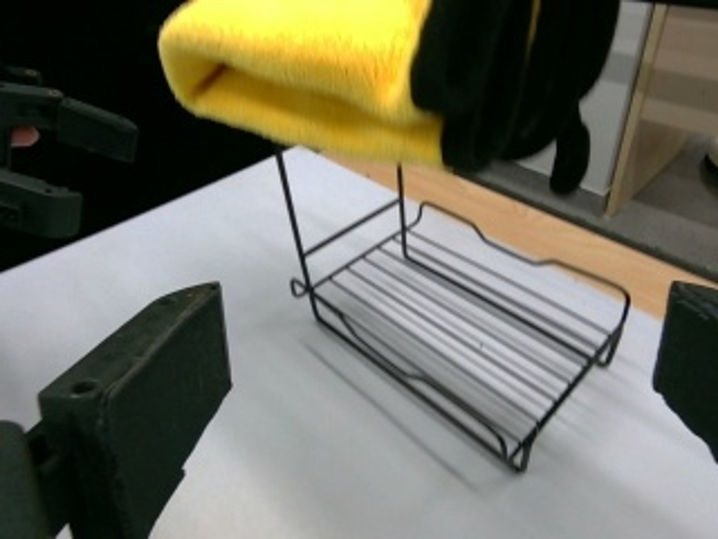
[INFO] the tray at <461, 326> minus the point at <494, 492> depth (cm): 10
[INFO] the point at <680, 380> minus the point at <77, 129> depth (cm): -21
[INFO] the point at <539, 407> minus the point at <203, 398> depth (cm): 23
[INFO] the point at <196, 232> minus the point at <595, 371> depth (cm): 19
